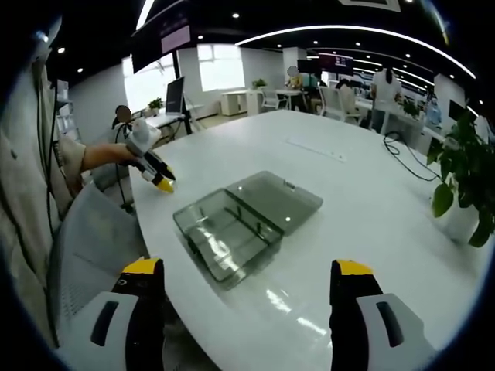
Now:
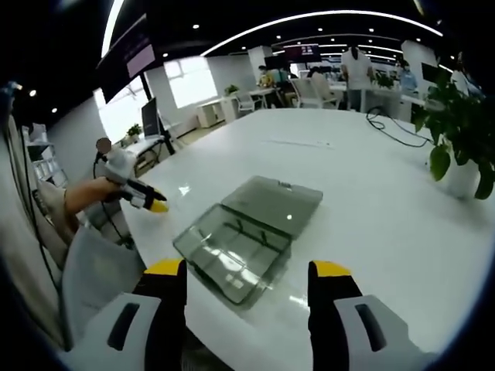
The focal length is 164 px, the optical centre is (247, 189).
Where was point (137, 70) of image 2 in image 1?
[170, 47]
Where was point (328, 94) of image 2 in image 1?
[352, 109]
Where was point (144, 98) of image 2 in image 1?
[172, 75]
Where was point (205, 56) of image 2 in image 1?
[239, 46]
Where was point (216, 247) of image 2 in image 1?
[211, 229]
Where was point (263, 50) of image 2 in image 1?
[298, 52]
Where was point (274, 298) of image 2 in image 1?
[255, 286]
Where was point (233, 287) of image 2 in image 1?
[219, 267]
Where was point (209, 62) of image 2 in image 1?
[242, 53]
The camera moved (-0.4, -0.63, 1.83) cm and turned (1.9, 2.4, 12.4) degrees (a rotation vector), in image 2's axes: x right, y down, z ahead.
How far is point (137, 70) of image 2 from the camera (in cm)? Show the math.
Same point in image 1: (170, 47)
Lens distortion: too large to triangulate
Depth: about 54.7 cm
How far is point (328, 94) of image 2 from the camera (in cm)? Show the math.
Same point in image 1: (352, 109)
Lens distortion: too large to triangulate
Depth: about 162.7 cm
